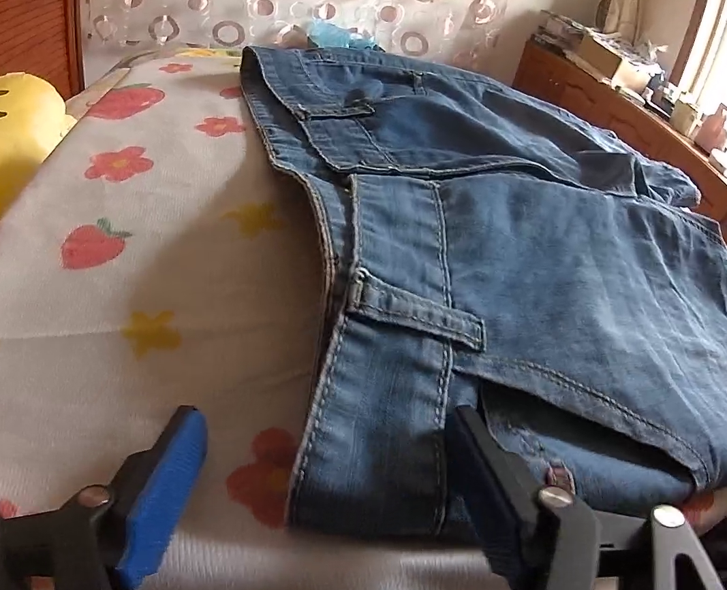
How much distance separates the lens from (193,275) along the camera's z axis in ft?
0.55

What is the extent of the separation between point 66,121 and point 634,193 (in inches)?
29.04

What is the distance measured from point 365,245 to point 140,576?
12.3cm

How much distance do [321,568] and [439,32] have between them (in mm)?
2265

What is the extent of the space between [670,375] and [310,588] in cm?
18.1

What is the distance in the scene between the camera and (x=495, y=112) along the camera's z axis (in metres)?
0.41

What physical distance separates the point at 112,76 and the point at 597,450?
4.244ft

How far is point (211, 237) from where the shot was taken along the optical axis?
0.18 meters

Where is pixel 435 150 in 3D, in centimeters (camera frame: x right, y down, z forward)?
(5.1, -10.0, 27.7)

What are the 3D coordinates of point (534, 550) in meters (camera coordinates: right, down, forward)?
(0.033, 0.046, 0.062)

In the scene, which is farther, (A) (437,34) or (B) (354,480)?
(A) (437,34)

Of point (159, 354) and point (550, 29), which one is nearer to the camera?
point (159, 354)

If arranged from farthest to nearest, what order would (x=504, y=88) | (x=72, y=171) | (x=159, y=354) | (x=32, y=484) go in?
(x=504, y=88) > (x=72, y=171) > (x=159, y=354) > (x=32, y=484)

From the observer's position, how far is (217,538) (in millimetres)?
98

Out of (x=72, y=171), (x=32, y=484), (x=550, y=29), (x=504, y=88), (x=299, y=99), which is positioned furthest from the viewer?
(x=550, y=29)

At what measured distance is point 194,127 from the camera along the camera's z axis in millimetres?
254

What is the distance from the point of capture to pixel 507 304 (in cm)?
16.8

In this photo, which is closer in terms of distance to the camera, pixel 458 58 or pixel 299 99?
pixel 299 99

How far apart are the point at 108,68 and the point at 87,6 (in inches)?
14.90

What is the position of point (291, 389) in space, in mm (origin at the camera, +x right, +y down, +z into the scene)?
(-25, 33, 141)

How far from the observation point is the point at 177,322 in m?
0.15

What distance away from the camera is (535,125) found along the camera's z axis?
393 millimetres

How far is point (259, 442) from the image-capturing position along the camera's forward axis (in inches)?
4.92
